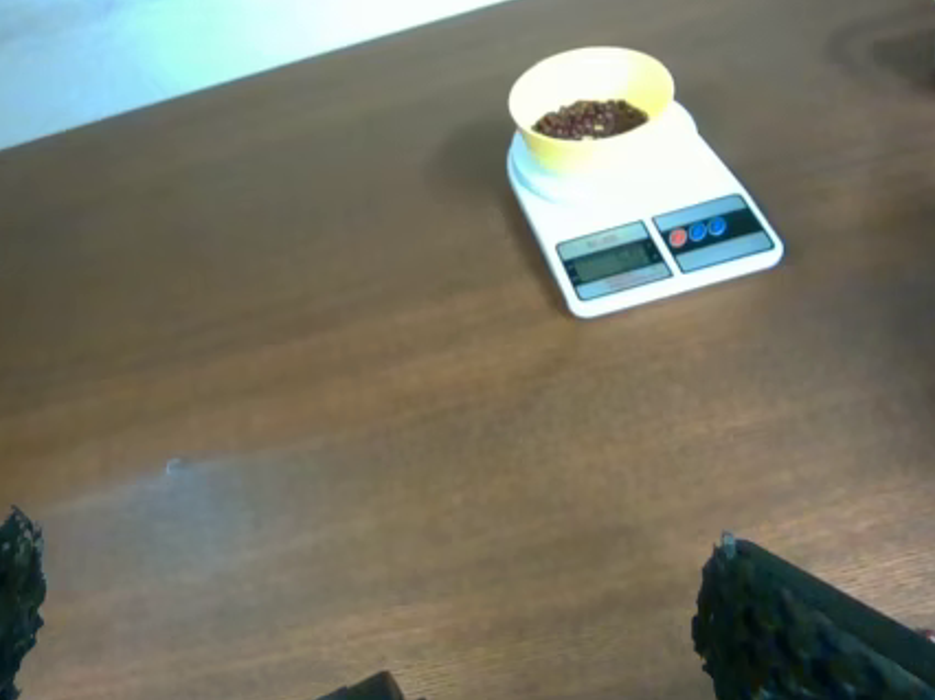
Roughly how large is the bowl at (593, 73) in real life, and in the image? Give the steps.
Actual size ≈ 11.8 cm
Opposite edges: (510, 109), (668, 109)
Size in pixels = 668 - 510 = 158 px
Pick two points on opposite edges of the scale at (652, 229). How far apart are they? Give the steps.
Actual size ≈ 15.6 cm
Opposite edges: (533, 232), (734, 176)
Size in pixels = √((734 - 533)² + (232 - 176)²) = 209 px
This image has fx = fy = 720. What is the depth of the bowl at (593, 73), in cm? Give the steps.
Depth = focal length · actual size / size in pixels = 720 · 11.8 / 158 = 53.8 cm
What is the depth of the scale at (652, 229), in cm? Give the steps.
Depth = focal length · actual size / size in pixels = 720 · 15.6 / 209 = 53.7 cm
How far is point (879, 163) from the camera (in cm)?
54.2
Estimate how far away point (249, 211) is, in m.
0.666
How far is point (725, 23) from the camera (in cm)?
70.3
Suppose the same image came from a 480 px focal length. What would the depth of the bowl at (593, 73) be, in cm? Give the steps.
Depth = focal length · actual size / size in pixels = 480 · 11.8 / 158 = 35.8 cm
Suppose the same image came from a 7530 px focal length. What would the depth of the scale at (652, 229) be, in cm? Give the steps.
Depth = focal length · actual size / size in pixels = 7530 · 15.6 / 209 = 562.0 cm
